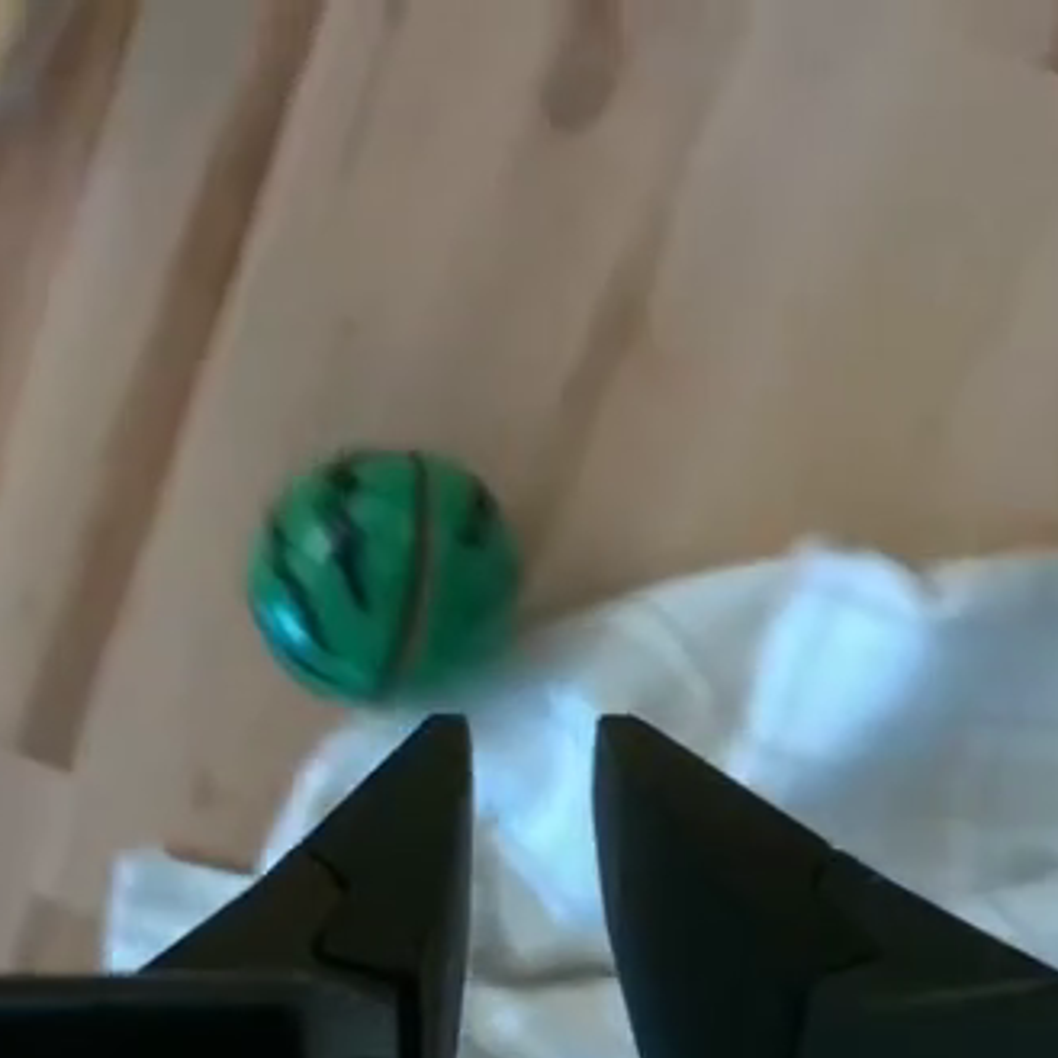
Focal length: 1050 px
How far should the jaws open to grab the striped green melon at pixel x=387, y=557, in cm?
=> 5.7
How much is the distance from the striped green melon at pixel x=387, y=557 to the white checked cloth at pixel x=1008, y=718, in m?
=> 0.147
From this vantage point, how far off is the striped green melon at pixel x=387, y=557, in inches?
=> 8.6
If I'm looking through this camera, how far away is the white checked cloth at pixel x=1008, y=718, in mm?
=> 238
